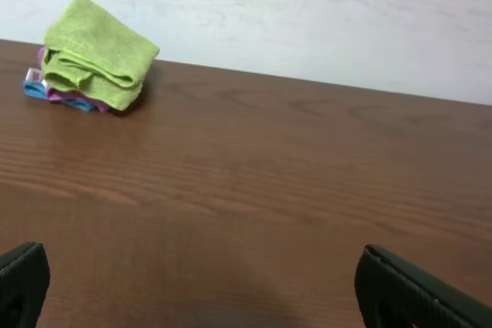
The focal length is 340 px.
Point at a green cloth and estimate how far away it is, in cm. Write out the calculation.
Location: (99, 57)
Edge pixels: (49, 29), (141, 87)
Size in pixels = sqrt((141 - 49)^2 + (87 - 29)^2) = 109 px
True size: about 13.1 cm
Distance = focal length * true size / size in pixels = 340 * 13.1 / 109 = 40.9 cm
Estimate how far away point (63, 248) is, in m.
0.274
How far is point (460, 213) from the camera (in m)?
0.373
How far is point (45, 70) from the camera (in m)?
0.383
